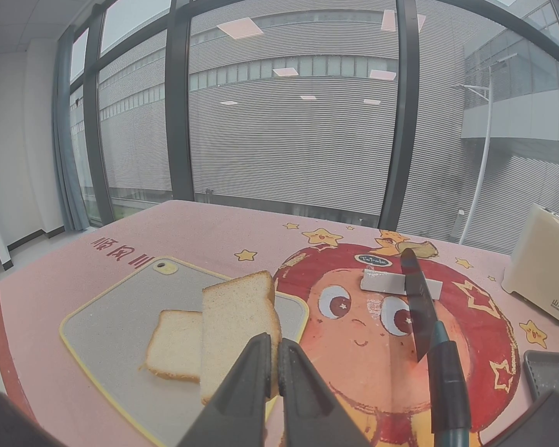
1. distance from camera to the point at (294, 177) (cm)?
129
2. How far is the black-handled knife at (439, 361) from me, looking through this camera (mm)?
97
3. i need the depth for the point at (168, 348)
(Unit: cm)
15
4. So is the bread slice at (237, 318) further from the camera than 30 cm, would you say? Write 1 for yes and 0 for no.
0
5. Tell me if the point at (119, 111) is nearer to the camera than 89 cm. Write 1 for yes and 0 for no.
0
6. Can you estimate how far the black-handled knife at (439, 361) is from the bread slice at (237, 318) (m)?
0.14
